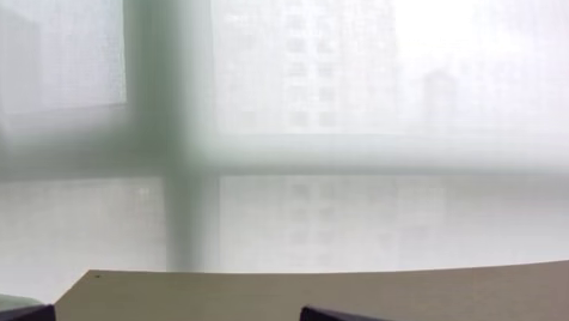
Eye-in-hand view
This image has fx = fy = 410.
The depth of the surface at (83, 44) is 55.4 centimeters.
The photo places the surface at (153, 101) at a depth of 57.9 centimeters.
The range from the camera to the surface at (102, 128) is 57.2 centimeters.
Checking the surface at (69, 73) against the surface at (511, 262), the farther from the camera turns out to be the surface at (511, 262).
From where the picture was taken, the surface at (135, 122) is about 57.9 centimeters away.
